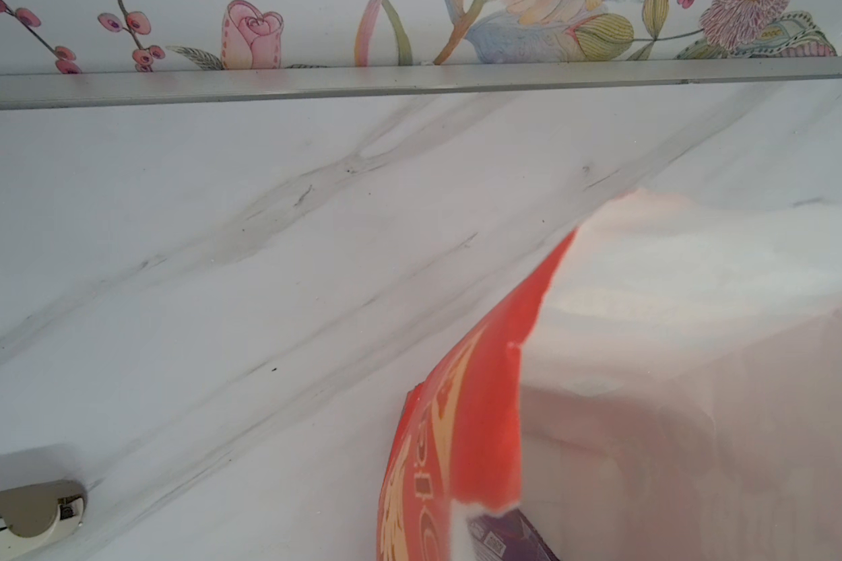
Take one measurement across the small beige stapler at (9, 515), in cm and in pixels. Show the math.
Physical size ≈ 3.4 cm
Opposite edges: (4, 490), (18, 555)
Size in the image = √((18 - 4)² + (555 - 490)²) = 66 px
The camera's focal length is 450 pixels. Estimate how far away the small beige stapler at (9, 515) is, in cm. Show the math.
Depth = focal length · physical size / size in the image = 450 · 3.4 / 66 = 23.2 cm
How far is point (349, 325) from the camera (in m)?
0.324
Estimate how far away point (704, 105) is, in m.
0.423
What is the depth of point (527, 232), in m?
0.363
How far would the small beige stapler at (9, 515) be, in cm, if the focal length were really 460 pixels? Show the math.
Depth = focal length · physical size / size in the image = 460 · 3.4 / 66 = 23.7 cm
